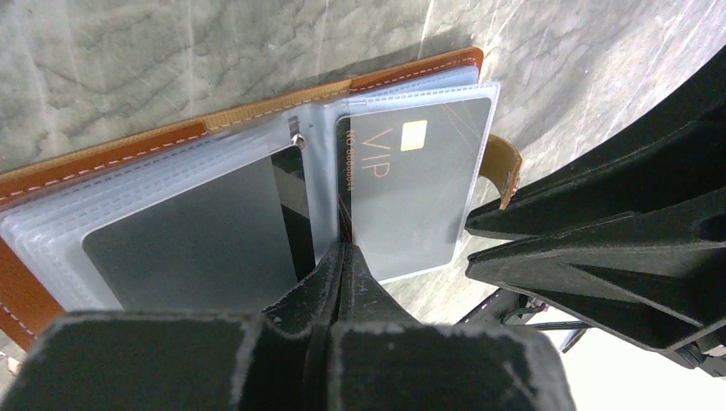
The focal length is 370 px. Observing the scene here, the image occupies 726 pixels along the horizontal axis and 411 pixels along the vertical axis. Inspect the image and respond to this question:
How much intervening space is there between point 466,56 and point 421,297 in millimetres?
145

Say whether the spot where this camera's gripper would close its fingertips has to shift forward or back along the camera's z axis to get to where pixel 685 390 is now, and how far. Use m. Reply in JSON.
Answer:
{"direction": "forward", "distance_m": 0.772}

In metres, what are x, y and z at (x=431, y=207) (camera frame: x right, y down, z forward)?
(0.028, 0.000, 0.149)

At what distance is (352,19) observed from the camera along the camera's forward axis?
4.12 inches

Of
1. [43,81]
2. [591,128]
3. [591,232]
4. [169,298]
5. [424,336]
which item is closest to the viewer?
[424,336]

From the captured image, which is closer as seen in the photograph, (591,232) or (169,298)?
(169,298)

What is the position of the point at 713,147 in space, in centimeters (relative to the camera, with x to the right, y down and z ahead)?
(12.1, -2.1, 12.6)

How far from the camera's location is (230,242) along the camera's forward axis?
102 mm

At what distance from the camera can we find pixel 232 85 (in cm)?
9.5

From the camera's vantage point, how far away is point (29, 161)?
0.078m

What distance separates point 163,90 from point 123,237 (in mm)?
35

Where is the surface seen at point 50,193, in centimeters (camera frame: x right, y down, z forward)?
(-6.9, -0.3, 8.0)

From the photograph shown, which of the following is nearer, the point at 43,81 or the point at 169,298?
the point at 43,81

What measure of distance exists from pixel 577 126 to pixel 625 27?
5.8 centimetres

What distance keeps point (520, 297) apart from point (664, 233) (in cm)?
26.3

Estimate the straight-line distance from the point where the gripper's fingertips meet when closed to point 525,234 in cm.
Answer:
8.3

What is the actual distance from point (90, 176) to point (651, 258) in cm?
16.9

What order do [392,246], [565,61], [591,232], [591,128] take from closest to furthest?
1. [591,232]
2. [392,246]
3. [565,61]
4. [591,128]

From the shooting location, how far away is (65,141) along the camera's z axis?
0.262ft

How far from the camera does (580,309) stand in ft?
0.490

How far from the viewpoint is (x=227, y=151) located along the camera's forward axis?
0.094 m

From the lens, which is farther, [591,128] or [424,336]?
[591,128]

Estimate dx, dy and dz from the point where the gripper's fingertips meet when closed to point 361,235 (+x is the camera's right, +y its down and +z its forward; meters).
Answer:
(0.006, -0.007, -0.005)

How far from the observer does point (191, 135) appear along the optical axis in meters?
0.093

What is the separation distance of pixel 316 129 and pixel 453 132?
0.049 m

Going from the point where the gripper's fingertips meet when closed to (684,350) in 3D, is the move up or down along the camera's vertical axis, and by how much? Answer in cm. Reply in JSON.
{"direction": "down", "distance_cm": 9.6}

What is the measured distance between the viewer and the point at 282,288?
0.125m
